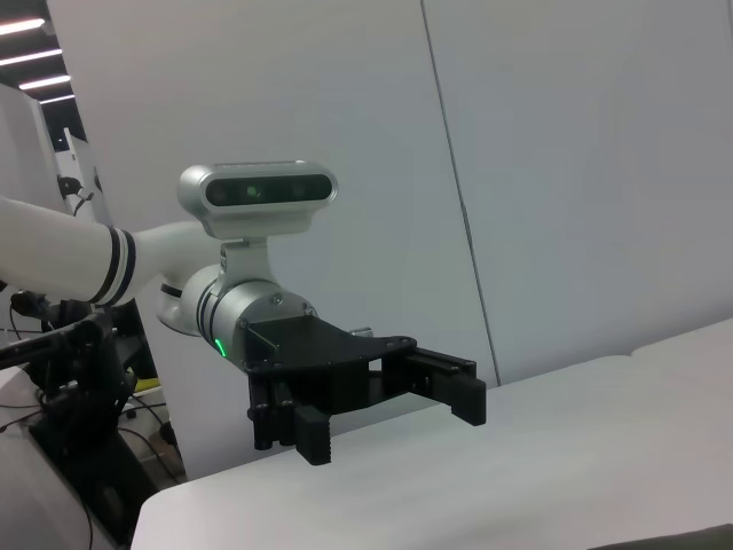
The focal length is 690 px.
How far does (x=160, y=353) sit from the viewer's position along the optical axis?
79.3 cm

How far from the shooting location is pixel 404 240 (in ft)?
2.71

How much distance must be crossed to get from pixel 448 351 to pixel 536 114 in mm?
306

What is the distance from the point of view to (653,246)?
0.89 metres

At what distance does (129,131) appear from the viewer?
0.74 metres

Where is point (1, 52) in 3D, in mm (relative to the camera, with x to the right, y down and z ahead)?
(-2136, -1295, 4021)

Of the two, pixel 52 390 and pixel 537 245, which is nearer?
pixel 537 245

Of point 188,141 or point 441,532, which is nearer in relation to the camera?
point 441,532

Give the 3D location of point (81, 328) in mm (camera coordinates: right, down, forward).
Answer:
(-621, 109, 1492)

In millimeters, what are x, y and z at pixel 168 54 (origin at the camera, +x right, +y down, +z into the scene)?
(-216, -235, 738)

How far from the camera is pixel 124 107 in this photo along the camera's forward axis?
0.74 meters

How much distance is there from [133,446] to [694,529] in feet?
5.86

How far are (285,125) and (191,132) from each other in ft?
0.33

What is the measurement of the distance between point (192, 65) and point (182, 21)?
0.152 feet

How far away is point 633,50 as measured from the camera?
848 millimetres

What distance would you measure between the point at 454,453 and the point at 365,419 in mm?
173

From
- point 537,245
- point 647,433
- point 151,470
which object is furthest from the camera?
point 151,470

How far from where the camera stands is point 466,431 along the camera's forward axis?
740 mm

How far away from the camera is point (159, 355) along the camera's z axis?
79.4cm

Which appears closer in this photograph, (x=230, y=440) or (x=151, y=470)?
(x=230, y=440)

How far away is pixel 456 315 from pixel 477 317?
0.03 meters

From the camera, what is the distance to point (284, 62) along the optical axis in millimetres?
766

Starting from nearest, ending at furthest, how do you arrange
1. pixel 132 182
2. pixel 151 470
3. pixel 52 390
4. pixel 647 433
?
pixel 647 433, pixel 132 182, pixel 52 390, pixel 151 470
